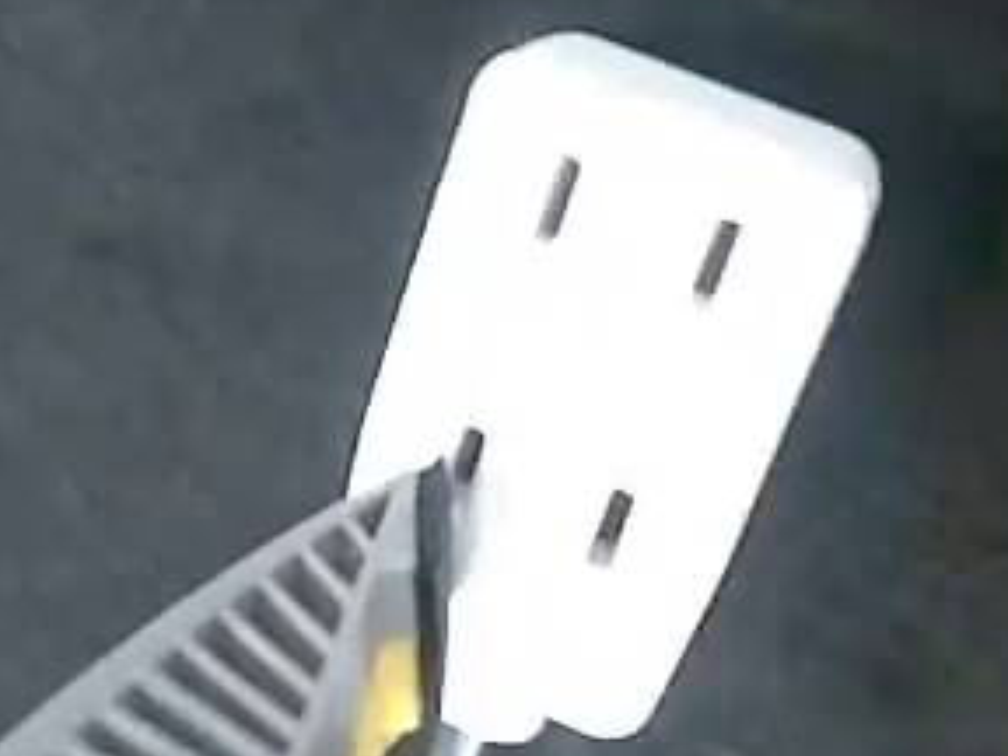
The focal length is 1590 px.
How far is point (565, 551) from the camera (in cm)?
12.3
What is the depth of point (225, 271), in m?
0.146
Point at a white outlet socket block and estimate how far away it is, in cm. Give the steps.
Pixel: (624, 348)
Edge pixels: (455, 725), (701, 77)
Size in the image = √((701 − 455)² + (725 − 77)²) = 693 px
True size ≈ 5.5 cm
Distance from the camera = focal length × true size ÷ size in the image = 1590 × 5.5 ÷ 693 = 12.6 cm
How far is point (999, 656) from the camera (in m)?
0.138
